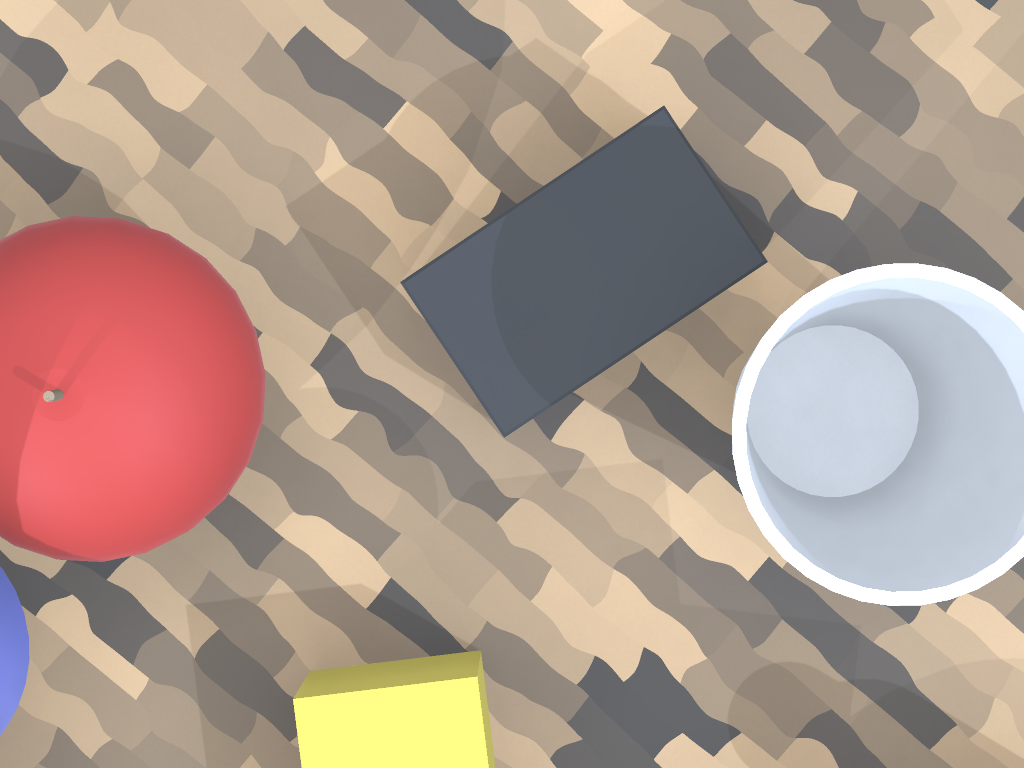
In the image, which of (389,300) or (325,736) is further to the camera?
(389,300)

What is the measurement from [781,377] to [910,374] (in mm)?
34

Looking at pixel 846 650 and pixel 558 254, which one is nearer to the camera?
pixel 558 254

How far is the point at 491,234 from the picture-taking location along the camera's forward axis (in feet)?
1.765

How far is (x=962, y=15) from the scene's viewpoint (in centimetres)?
57.9

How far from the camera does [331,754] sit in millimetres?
544

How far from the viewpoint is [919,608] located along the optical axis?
584mm

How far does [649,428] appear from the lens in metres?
0.583

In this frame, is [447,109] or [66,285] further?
[447,109]

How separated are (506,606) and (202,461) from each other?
104 mm

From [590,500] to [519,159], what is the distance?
0.091 metres

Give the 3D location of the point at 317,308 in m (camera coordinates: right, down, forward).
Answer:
(-0.051, -0.020, 0.582)

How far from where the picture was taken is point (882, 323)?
1.817 ft

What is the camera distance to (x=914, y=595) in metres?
0.471

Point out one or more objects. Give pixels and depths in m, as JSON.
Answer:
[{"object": "cup", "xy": [888, 434], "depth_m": 0.578}]

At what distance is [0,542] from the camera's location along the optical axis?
0.585 metres

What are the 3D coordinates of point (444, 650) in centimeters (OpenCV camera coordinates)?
(-1.8, 7.0, 58.5)

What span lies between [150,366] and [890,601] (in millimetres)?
175
